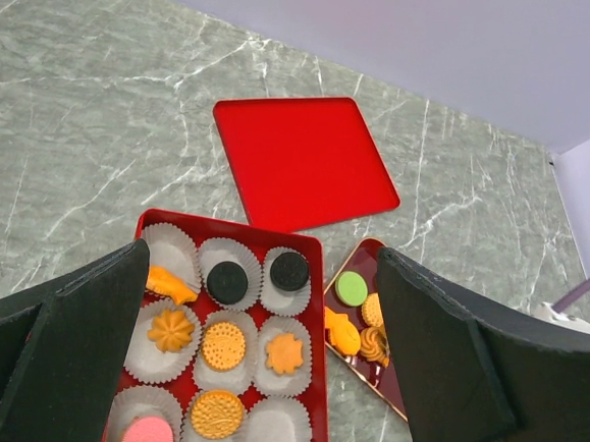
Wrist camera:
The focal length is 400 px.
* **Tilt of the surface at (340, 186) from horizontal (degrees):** 1°
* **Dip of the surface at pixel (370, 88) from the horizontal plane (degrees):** 0°
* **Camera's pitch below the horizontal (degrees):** 55°
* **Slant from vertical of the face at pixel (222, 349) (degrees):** 87°
